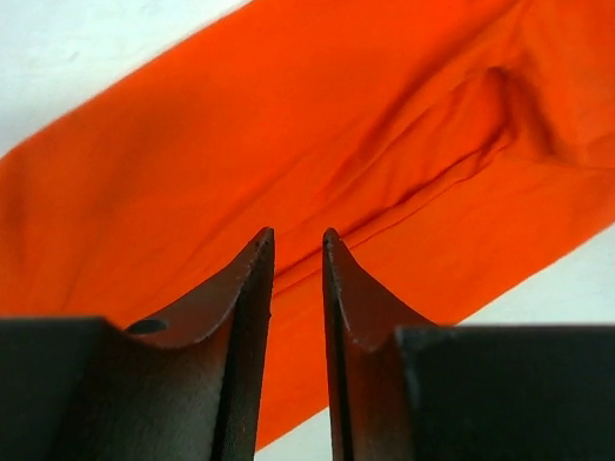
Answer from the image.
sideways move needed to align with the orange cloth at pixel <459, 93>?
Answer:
0.086 meters to the right.
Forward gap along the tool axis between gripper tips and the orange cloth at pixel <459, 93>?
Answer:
Approximately 0.123 meters.
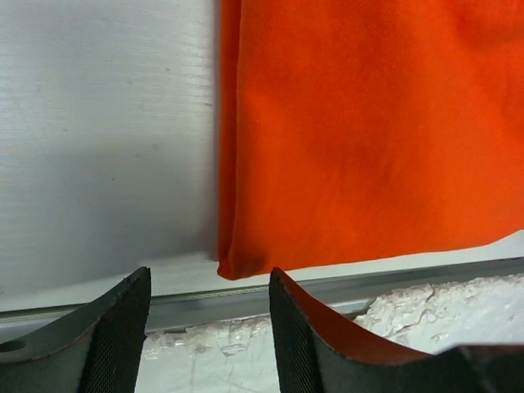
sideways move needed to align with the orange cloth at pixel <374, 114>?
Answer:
0.065 meters to the right.
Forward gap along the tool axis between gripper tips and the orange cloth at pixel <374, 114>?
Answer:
Approximately 0.048 meters.
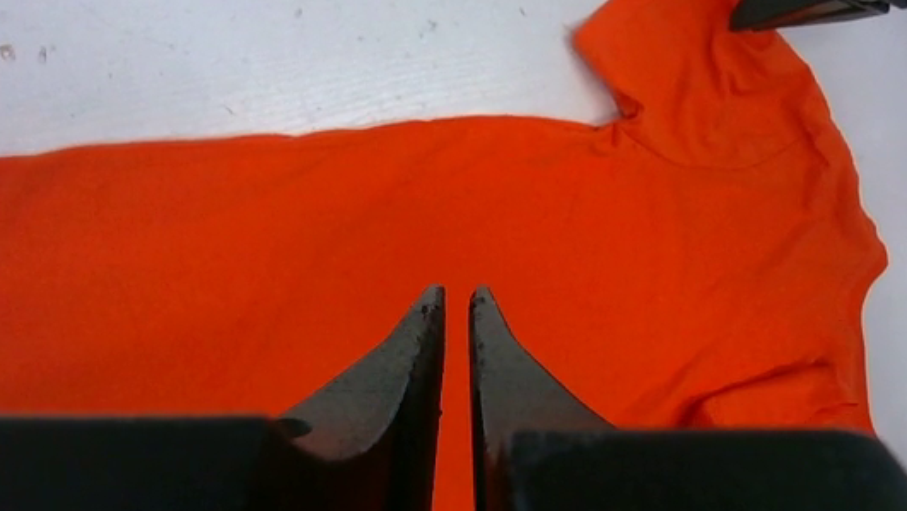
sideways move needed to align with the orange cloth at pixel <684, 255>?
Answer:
0.141 meters to the right.
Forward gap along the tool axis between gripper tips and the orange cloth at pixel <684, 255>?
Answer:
Approximately 0.197 meters.
